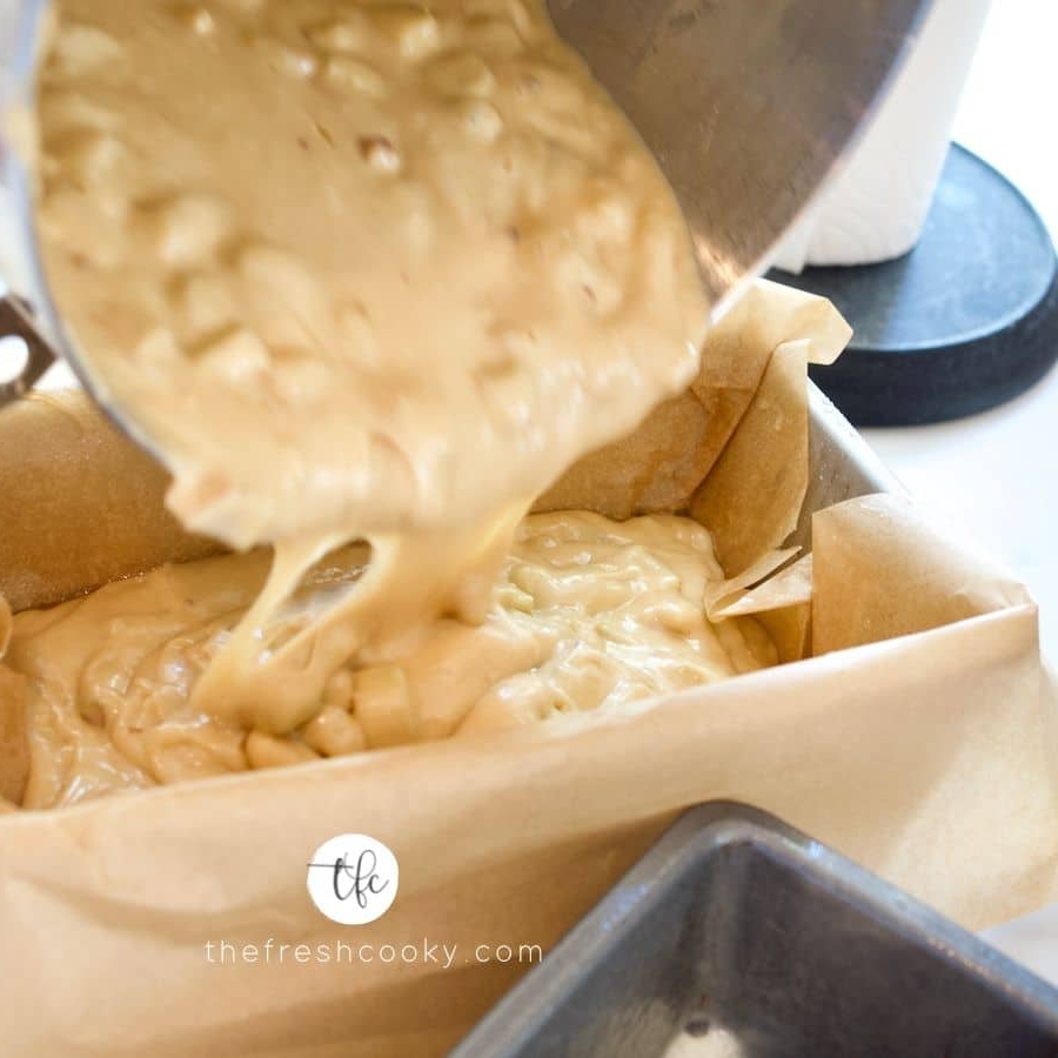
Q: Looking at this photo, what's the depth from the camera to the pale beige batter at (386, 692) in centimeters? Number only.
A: 50.0
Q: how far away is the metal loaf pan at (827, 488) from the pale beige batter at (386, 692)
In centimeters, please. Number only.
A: 13.0
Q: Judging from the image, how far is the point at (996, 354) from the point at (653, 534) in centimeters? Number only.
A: 12.3
